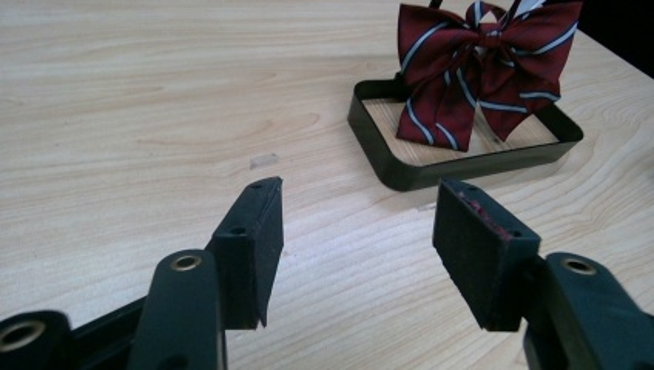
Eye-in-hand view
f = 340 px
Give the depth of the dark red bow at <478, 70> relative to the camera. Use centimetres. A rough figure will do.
26 centimetres

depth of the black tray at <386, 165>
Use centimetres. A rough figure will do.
24 centimetres

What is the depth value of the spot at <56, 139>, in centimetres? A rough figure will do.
22 centimetres

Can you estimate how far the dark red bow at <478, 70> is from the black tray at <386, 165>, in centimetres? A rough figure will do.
11 centimetres

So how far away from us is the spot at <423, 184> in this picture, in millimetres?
252 millimetres

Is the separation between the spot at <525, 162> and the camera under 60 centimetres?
yes

